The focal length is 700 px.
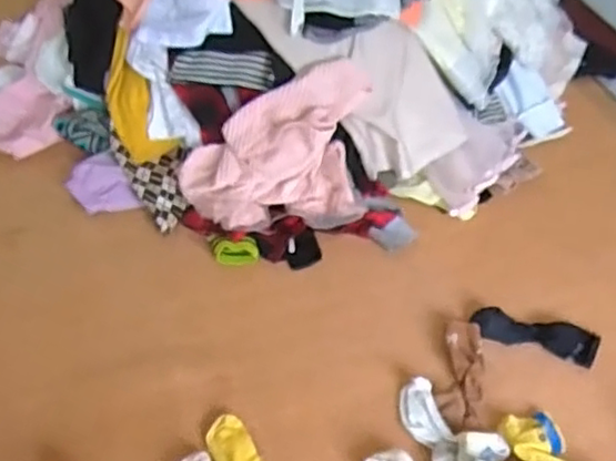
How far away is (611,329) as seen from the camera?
1.023 meters

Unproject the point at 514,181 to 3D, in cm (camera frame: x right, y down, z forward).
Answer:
(35.2, -8.4, 119.2)

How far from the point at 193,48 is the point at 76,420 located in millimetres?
615

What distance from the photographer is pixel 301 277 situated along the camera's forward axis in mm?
1090

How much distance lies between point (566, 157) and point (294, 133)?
0.497m

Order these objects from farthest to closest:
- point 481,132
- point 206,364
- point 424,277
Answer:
point 481,132 → point 424,277 → point 206,364

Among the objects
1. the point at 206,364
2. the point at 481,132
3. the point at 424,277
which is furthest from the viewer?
the point at 481,132

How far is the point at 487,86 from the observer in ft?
4.108

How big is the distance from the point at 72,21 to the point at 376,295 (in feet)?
2.528

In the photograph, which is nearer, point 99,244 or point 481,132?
point 99,244

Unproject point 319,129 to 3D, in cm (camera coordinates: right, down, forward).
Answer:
(1.7, -15.6, 107.5)

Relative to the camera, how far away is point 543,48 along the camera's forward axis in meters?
1.301

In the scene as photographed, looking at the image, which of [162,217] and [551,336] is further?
[162,217]

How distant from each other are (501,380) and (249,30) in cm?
67.4

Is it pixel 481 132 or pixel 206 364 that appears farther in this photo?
pixel 481 132

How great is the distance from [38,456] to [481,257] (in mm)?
702

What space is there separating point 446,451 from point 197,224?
1.704 feet

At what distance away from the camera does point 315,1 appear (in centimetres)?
108.1

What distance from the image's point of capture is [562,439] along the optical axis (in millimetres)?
911

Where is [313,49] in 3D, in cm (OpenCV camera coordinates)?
(0.9, -28.8, 111.1)

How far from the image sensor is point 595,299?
105.7cm

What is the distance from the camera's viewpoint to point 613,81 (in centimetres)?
148.9

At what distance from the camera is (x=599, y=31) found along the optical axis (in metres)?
2.141
